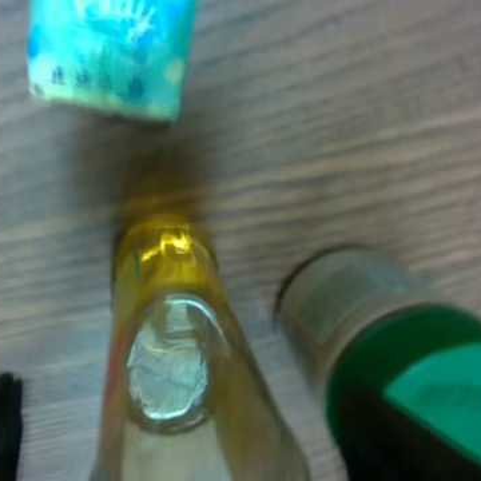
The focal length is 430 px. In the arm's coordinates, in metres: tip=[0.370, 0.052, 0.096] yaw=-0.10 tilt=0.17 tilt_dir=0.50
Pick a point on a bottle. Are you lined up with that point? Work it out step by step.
Bottle: pixel (406, 361)
Spot straight below the gripper: (158, 242)
Gap right in the image ≈ 0.066 m
Gap up in the image ≈ -0.011 m
Image right, in the arm's axes = (cos(yaw), sin(yaw)) = (cos(-0.10), sin(-0.10)) = (0.995, -0.100)
Image up, in the arm's axes = (-sin(yaw), cos(yaw)) = (0.100, 0.995)
Move = gap right · image right + gap up · image up = 0.066 · (0.995, -0.100) + (-0.011) · (0.100, 0.995) = (0.065, -0.018) m
New position = tip + move = (0.370, 0.052) + (0.065, -0.018) = (0.435, 0.034) m
Length of the move = √(0.065² + (-0.018)²) = 0.067 m
Lined up (within 0.02 m)? 0.067 ≥ 0.02, so no
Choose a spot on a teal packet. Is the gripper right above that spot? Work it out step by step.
Teal packet: pixel (107, 48)
Spot straight below the gripper: (158, 242)
Gap right in the image ≈ -0.017 m
Gap up in the image ≈ 0.076 m
Image right, in the arm's axes = (cos(yaw), sin(yaw)) = (cos(-0.10), sin(-0.10)) = (0.995, -0.100)
Image up, in the arm's axes = (-sin(yaw), cos(yaw)) = (0.100, 0.995)
Move = gap right · image right + gap up · image up = -0.017 · (0.995, -0.100) + 0.076 · (0.100, 0.995) = (-0.009, 0.077) m
New position = tip + move = (0.370, 0.052) + (-0.009, 0.077) = (0.361, 0.129) m
Length of the move = √((-0.009)² + 0.077²) = 0.078 m
Lined up (within 0.02 m)? 0.078 ≥ 0.02, so no
